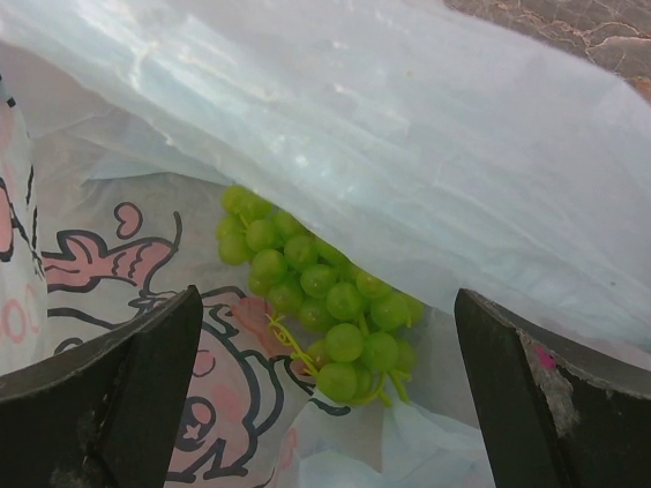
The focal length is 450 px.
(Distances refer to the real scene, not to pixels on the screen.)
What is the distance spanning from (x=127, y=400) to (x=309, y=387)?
0.147 metres

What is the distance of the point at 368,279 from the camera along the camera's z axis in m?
0.230

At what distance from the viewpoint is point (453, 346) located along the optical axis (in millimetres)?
243

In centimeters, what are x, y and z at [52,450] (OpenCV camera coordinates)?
(-4.3, 3.3, 7.2)

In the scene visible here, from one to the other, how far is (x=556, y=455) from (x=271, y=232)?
0.185 meters

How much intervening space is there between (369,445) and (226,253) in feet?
0.417

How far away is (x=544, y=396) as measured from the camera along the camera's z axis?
0.289 feet

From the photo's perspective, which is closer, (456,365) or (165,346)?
(165,346)

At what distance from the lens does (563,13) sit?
0.794ft

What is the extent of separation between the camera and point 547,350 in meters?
0.092

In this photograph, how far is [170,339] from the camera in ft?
0.403

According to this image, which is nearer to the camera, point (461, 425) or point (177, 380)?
point (177, 380)

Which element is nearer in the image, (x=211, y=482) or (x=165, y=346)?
(x=165, y=346)

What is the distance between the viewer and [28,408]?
6.7 cm

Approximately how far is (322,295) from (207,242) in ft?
0.297

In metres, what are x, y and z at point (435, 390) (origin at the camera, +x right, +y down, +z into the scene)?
(0.059, 0.078, 0.239)

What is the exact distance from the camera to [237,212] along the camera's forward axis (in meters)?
0.261
